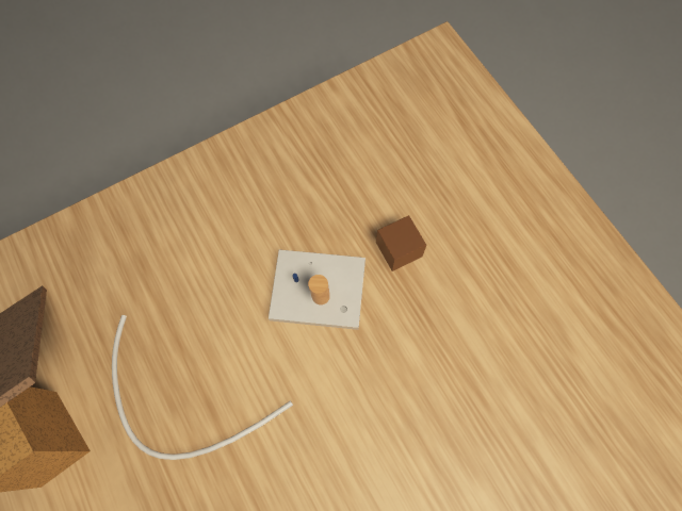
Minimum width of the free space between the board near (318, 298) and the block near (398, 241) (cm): 2.5
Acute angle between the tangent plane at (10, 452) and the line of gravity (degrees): 90
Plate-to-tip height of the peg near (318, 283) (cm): 5.5
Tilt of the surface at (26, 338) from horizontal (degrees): 44
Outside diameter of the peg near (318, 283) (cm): 2.4
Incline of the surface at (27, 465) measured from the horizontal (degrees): 90
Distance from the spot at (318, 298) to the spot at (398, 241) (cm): 12.5
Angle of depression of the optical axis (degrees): 70
